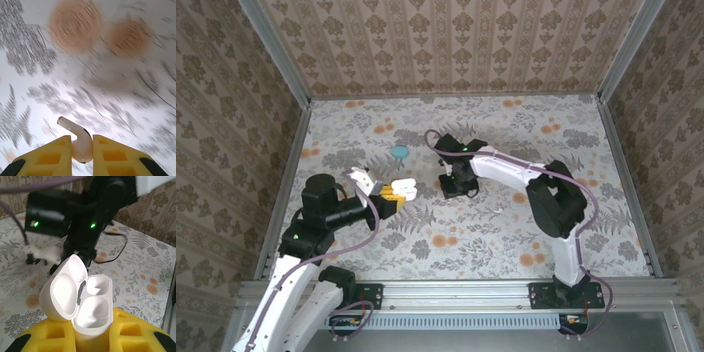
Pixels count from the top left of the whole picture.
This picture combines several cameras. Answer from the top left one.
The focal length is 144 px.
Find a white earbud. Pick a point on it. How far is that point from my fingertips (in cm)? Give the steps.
Where the fingertips would meet: at (81, 142), depth: about 9.3 cm
White earbud: at (71, 129), depth: about 9.8 cm
Ahead = object depth - fingertip depth = 9.8 - 9.3 = 0.5 cm
Right of the fingertips: about -0.7 cm
Down from the fingertips: about -0.7 cm
Total distance = sqrt(ahead^2 + right^2 + down^2) = sqrt(0.5^2 + (-0.7)^2 + (-0.7)^2) = 1.1 cm
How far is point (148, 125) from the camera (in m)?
0.124
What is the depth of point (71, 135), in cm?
14.5
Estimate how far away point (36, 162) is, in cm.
6.4
